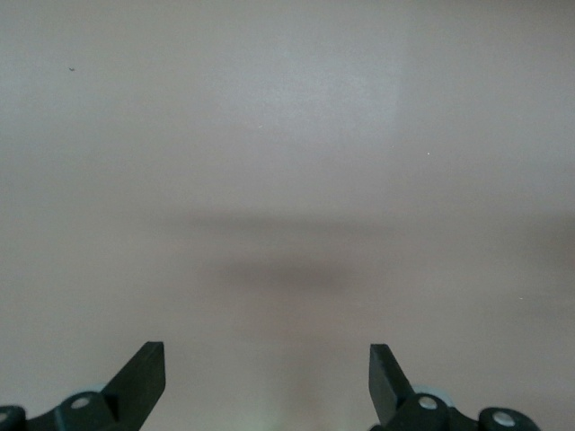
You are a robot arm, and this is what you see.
Q1. Quick one: depth of the spot at pixel x=69, y=214? A rough figure will do.
A1. The spot at pixel x=69, y=214 has a depth from the camera of 0.60 m.

Q2. How far away from the viewer does the spot at pixel x=546, y=391 sit? A rough figure will do.
A2. The image puts the spot at pixel x=546, y=391 at a depth of 0.64 m.

Q3. How far does the spot at pixel x=365, y=290 lie from the point of view of this shot? A rough figure will do.
A3. Measured from the camera, the spot at pixel x=365, y=290 is 0.61 m away.

Q4. If I'm looking through this camera, how far away is the spot at pixel x=350, y=278? A rough figure will do.
A4. From the lens, the spot at pixel x=350, y=278 is about 0.61 m away.

